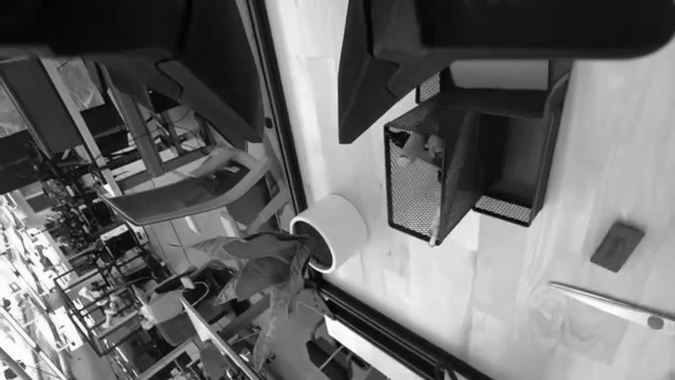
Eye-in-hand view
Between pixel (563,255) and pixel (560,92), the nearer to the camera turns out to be pixel (560,92).
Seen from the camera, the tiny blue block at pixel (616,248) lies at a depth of 273 mm.
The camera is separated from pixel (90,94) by 3232 mm.
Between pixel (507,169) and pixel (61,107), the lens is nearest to pixel (507,169).
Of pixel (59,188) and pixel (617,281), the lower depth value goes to pixel (617,281).
